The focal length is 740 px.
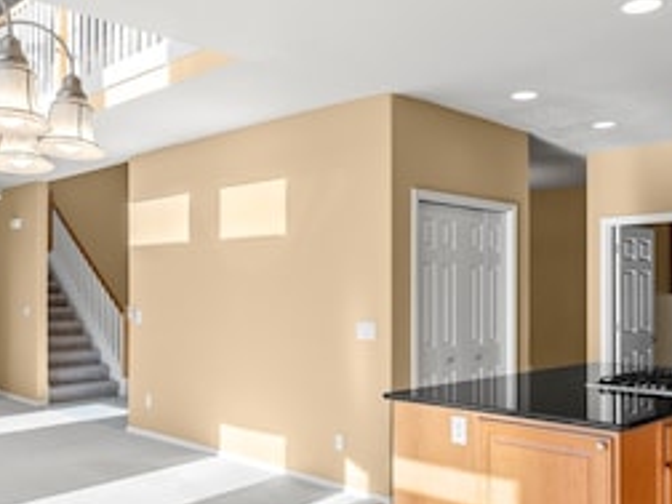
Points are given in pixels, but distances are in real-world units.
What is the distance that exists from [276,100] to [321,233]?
3.27 ft

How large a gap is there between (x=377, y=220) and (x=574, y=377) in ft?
5.62

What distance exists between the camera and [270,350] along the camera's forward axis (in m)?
5.77

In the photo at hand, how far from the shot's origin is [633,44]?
4.15 metres

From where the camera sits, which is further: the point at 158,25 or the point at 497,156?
the point at 497,156

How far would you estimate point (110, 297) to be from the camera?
9664 mm

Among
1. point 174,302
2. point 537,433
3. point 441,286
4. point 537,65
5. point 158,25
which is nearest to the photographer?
point 537,433

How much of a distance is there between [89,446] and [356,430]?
109 inches

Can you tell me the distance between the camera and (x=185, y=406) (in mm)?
6544

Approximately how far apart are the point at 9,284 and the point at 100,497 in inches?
229

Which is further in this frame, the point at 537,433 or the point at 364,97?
the point at 364,97

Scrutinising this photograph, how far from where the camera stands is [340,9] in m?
3.65

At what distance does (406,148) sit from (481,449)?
257 centimetres

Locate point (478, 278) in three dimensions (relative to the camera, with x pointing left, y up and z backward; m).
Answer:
(-1.10, -0.23, -5.79)

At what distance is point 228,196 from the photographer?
6.25 metres

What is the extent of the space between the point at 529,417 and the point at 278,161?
3422 mm

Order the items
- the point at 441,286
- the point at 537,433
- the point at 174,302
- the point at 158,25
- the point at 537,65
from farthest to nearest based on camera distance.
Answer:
the point at 174,302 → the point at 441,286 → the point at 537,65 → the point at 158,25 → the point at 537,433

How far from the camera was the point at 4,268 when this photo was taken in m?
9.93

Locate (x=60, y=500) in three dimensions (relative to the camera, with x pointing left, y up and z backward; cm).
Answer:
(186, -167, -475)

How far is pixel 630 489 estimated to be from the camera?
9.10 ft

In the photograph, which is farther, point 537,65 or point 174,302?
point 174,302

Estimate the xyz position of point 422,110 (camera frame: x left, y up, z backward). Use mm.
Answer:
(-601, 975, -5338)

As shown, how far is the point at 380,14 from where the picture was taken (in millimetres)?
3717
